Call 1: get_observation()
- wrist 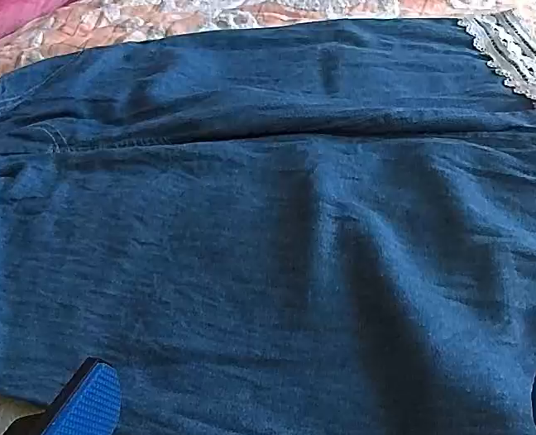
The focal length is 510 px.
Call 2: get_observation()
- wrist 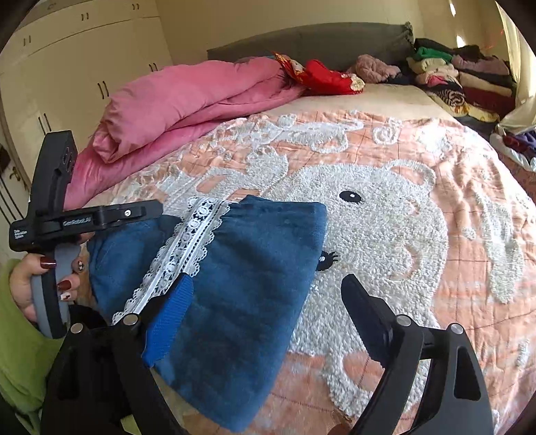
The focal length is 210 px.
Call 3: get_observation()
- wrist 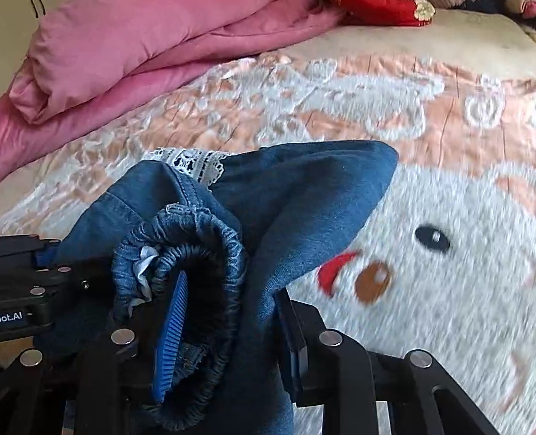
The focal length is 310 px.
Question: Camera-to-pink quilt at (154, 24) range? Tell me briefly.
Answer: About 463 mm from the camera.

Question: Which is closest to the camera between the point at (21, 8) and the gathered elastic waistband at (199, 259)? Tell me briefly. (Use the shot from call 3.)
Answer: Looks like the gathered elastic waistband at (199, 259).

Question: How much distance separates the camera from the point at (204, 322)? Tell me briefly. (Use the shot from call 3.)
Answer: Somewhere near 111 mm.

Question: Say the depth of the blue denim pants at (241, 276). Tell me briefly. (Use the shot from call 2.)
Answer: About 189 mm.

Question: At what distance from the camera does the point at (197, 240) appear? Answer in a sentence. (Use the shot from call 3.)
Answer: The camera is 117 mm from the point at (197, 240).

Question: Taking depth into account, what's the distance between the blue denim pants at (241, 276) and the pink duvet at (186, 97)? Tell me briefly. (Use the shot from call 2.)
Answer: approx 592 mm

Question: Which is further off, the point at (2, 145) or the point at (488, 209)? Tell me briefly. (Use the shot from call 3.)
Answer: The point at (2, 145), by depth.

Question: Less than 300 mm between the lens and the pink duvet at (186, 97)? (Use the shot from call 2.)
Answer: no

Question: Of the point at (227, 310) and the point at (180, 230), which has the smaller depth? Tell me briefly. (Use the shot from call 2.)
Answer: the point at (227, 310)

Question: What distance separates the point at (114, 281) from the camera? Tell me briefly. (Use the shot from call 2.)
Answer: Roughly 221 mm.

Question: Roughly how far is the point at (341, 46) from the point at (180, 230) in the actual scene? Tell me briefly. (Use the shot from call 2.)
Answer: Roughly 2048 mm.

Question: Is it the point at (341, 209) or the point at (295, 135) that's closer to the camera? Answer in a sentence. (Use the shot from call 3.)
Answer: The point at (341, 209) is nearer.

